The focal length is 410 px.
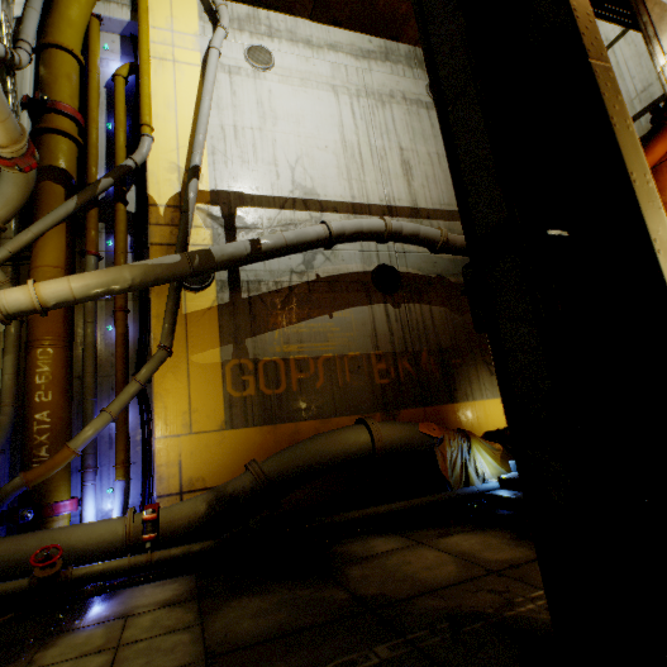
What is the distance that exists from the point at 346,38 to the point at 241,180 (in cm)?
633

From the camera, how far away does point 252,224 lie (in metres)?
9.49

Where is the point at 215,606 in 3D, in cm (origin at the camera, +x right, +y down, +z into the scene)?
(-128, 296, 436)

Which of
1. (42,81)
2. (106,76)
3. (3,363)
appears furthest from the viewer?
(106,76)

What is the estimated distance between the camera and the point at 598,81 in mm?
2896

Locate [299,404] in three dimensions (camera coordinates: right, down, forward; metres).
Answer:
(-0.75, 1.53, 8.75)

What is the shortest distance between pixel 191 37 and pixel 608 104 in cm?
1105

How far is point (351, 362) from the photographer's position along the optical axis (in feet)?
31.0

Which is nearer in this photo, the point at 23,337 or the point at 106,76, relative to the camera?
the point at 23,337

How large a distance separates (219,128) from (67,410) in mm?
7246

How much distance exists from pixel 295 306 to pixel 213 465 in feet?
12.5

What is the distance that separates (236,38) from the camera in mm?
10766

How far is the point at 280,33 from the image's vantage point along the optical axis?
37.2ft

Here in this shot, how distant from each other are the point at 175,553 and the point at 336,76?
12.3 metres

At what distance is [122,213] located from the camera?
8.54 meters

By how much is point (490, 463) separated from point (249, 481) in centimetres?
496

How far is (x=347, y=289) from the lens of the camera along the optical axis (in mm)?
9925

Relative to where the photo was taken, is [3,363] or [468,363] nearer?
[3,363]

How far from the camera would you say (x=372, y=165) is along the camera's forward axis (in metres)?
11.3

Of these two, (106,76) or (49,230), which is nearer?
(49,230)

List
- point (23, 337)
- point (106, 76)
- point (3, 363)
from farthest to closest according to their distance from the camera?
point (106, 76)
point (23, 337)
point (3, 363)

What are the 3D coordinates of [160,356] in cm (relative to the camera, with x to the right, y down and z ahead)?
(-331, 43, 763)

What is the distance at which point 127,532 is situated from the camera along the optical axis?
594cm
